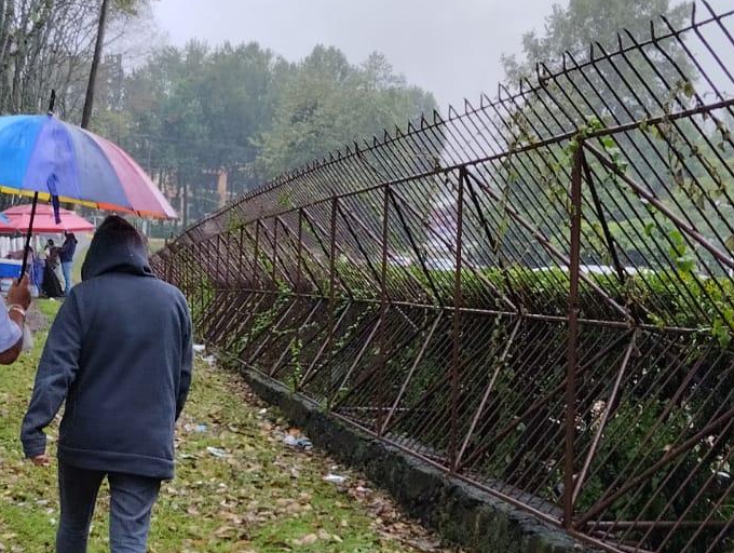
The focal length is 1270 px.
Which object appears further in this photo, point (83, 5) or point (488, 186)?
point (83, 5)

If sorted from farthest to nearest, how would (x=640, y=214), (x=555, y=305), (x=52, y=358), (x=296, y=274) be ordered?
(x=296, y=274)
(x=555, y=305)
(x=640, y=214)
(x=52, y=358)

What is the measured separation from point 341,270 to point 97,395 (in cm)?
699

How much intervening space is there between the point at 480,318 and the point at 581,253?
1.76 m

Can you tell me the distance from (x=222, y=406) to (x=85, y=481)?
7619 millimetres

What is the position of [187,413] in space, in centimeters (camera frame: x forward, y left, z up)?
(1138, 163, -124)

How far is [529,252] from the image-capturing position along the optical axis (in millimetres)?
7475

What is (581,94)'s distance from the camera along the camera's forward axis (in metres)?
6.08

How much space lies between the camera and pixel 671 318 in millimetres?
6152

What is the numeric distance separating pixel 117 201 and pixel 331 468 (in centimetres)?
492

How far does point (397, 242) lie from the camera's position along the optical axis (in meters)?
9.76

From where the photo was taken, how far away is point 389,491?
8.38 metres

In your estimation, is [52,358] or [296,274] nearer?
[52,358]

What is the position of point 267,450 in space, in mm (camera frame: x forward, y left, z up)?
(10022, 795, -1389)

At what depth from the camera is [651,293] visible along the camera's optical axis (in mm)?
6253

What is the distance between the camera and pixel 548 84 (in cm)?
645

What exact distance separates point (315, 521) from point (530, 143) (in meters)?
2.54

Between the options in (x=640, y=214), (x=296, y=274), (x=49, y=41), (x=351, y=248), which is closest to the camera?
(x=640, y=214)

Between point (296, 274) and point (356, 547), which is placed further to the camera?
point (296, 274)

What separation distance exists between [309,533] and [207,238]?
13.3 metres

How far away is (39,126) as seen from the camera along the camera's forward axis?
4.99m

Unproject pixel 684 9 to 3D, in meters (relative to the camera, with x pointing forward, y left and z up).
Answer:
(5.24, -1.25, 1.05)

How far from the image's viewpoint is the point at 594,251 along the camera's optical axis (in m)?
6.57
